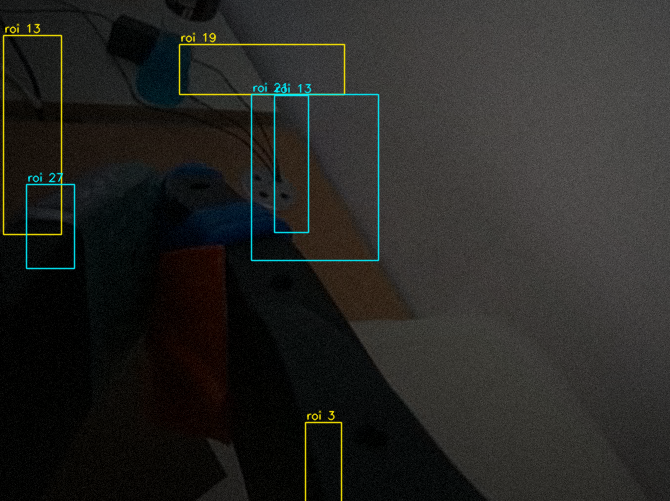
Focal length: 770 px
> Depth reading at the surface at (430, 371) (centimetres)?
55.1
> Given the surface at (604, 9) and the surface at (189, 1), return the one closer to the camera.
surface at (604, 9)
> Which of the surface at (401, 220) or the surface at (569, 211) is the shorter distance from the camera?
surface at (569, 211)
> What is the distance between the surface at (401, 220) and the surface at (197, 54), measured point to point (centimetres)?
39.9
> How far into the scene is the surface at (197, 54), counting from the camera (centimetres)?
108.0
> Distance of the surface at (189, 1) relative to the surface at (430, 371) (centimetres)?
54.1
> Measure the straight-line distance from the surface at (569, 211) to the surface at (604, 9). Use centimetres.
18.5
